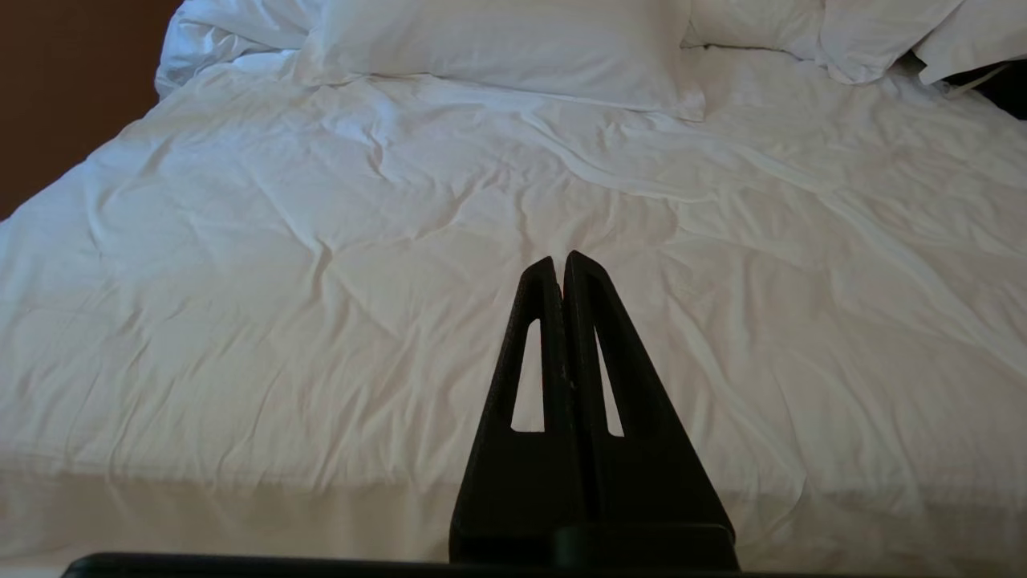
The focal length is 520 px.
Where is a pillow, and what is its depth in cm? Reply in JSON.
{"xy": [590, 50], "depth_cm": 92.8}
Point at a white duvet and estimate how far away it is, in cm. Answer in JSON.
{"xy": [261, 267], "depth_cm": 62.7}
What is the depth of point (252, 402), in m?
0.493
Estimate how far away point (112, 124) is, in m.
1.785
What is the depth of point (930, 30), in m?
0.912
